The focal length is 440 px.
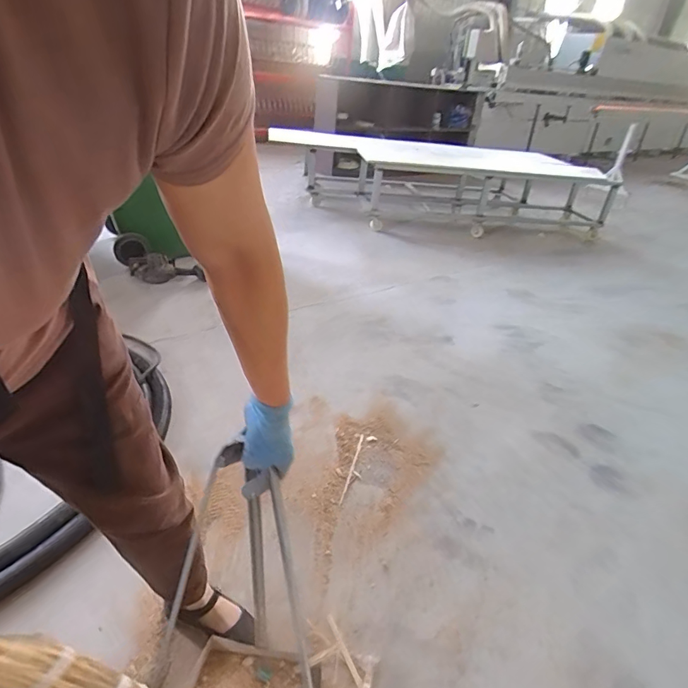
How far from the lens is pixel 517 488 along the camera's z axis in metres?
1.40

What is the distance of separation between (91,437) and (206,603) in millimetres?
556

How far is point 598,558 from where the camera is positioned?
120.9 cm

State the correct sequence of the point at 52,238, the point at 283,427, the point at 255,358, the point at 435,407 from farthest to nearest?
the point at 435,407 > the point at 283,427 > the point at 255,358 > the point at 52,238

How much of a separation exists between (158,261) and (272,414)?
2.07 meters

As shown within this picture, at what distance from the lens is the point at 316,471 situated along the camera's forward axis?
1.31 meters

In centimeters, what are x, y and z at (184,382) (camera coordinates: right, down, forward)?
(-66.5, 15.9, 181.6)

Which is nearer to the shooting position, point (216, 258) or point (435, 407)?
point (216, 258)

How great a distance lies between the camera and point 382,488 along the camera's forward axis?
130.9 cm

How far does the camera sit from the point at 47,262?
238mm

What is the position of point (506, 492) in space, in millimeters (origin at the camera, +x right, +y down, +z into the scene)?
(521, 474, 1395)

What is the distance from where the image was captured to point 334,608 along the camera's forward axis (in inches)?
40.83

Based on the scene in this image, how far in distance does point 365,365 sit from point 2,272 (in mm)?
1733

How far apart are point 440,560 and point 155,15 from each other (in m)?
1.23

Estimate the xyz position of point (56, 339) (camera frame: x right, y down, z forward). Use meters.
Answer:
(-0.301, -0.005, 0.456)

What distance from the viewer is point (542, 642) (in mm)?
1015

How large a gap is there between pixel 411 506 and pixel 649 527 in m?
0.69

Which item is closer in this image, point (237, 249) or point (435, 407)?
point (237, 249)

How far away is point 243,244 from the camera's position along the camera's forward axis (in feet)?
1.31

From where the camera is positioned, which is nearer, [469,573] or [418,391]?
[469,573]

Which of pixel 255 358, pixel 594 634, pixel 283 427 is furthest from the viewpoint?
pixel 594 634

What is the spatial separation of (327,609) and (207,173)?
3.464ft

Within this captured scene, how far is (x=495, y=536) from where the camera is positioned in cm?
121.6
